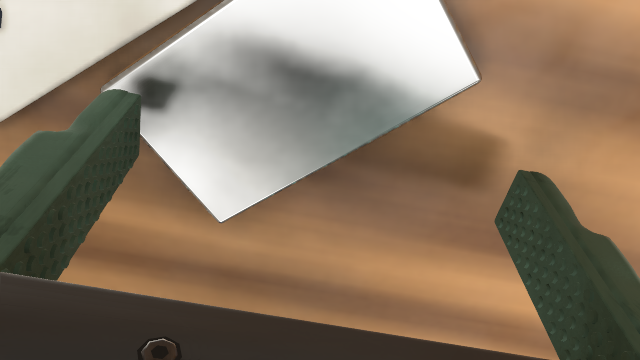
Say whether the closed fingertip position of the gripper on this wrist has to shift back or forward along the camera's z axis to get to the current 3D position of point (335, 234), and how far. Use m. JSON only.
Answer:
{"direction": "forward", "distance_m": 0.039}

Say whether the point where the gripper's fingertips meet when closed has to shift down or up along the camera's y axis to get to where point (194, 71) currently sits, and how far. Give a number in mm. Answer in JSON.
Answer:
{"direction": "up", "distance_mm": 26}

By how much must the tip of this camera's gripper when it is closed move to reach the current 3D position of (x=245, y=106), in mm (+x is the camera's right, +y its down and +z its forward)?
(-26, -17, 4)

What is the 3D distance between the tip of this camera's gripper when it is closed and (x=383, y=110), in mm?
23

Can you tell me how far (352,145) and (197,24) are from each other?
5.9 centimetres

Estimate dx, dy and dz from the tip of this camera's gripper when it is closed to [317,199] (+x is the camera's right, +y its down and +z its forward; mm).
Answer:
(-4, 12, 31)

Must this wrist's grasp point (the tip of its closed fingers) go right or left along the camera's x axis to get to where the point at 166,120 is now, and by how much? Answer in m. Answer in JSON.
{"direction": "left", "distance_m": 0.050}

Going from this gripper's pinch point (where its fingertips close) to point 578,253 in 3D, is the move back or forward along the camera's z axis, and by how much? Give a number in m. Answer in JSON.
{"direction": "back", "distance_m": 0.033}

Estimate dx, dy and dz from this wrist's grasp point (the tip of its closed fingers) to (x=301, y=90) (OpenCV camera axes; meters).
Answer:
(-0.008, -0.021, 0.001)

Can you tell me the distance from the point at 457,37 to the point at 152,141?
0.321ft

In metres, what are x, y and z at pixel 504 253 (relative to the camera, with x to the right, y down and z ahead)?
(0.070, 0.028, 0.195)

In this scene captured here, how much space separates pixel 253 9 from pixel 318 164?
0.052m

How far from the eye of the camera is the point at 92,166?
0.114 meters

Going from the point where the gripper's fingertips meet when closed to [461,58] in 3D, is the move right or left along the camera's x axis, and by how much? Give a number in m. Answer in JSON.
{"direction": "right", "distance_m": 0.038}

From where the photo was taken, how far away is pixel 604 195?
0.181 m

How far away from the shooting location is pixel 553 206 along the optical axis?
137 millimetres

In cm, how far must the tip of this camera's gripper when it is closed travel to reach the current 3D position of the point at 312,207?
3.6

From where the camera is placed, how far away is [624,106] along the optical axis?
0.164 metres

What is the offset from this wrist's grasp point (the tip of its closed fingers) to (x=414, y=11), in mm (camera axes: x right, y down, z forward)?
(23, -41, -11)

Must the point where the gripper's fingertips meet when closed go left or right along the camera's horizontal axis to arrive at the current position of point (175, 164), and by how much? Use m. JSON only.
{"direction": "left", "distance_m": 0.050}
